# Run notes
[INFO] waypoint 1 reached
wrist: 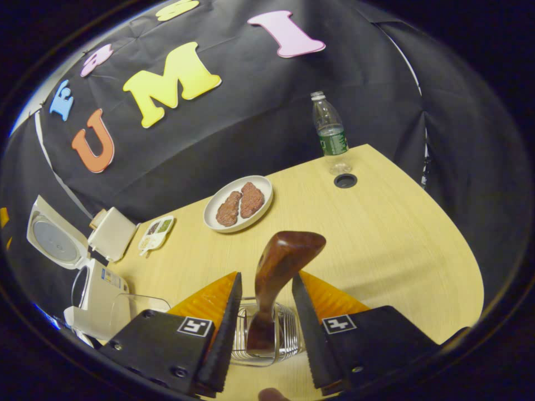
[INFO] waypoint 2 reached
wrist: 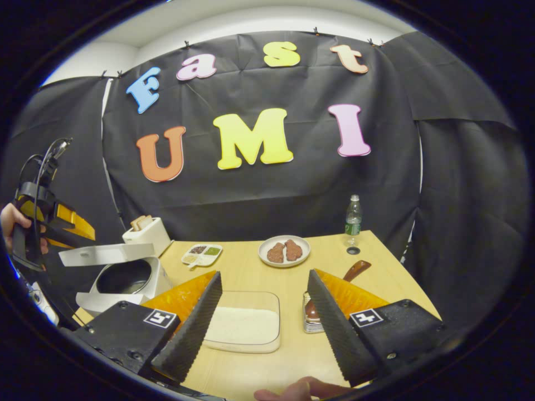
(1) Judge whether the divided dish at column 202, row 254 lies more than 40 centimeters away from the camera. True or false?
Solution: true
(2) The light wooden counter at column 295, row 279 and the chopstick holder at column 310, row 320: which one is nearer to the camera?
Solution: chopstick holder
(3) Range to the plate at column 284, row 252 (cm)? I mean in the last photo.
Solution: 66
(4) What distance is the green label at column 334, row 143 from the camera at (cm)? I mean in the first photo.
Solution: 34
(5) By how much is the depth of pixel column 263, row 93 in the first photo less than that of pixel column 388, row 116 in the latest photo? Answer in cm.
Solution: 24
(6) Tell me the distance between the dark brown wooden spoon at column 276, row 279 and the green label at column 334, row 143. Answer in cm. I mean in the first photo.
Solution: 34
